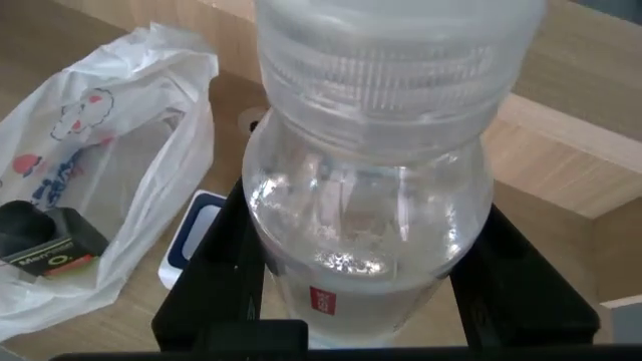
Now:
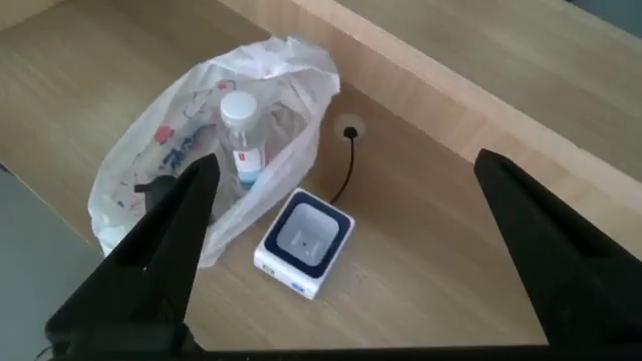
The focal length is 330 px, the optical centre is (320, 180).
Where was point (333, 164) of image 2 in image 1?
[239, 159]
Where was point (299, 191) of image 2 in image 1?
[201, 193]
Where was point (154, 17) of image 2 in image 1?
[1, 36]
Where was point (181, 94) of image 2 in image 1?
[41, 113]
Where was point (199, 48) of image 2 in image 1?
[64, 63]
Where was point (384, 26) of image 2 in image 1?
out of view
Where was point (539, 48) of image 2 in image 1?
out of view
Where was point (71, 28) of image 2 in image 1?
out of view
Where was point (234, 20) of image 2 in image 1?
[104, 29]
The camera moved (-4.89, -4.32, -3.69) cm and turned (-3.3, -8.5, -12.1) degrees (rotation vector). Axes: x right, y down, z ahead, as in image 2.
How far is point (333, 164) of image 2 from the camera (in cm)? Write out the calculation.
Match in image 1: (239, 159)
Lens distortion: small
Without the rotation = (239, 159) rotated by (3.3, 8.5, 12.1) degrees = (297, 129)
Parallax in x = 297 − 333 = -36 px
Pixels from centre = 297 − 320 = -23 px
Depth = (focal length × move right − pixels from centre × move ahead) / parallax = (330 × (-4.89) − (-23) × (-3.69)) / (-36) = (-1613.7 − 84.87) / (-36) = -1698.57 / (-36) = 47.2 cm
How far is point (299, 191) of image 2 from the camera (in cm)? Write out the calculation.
Match in image 1: (201, 193)
Lens distortion: small
Without the rotation = (201, 193) rotated by (3.3, 8.5, 12.1) degrees = (255, 155)
Parallax in x = 255 − 299 = -44 px
Pixels from centre = 255 − 320 = -65 px
Depth = (focal length × move right − pixels from centre × move ahead) / parallax = (330 × (-4.89) − (-65) × (-3.69)) / (-44) = (-1613.7 − 239.85) / (-44) = -1853.55 / (-44) = 42.1 cm
